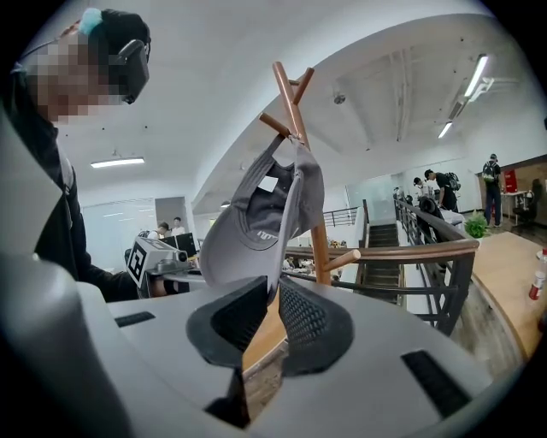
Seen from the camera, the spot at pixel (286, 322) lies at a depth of eight centimetres.
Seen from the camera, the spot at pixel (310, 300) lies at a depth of six centimetres.
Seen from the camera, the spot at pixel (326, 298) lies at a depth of seven centimetres.
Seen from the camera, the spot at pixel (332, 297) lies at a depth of seven centimetres.
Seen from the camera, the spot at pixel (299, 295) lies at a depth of seven centimetres.
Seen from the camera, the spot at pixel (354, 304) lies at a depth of six centimetres.
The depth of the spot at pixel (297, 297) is seven centimetres.
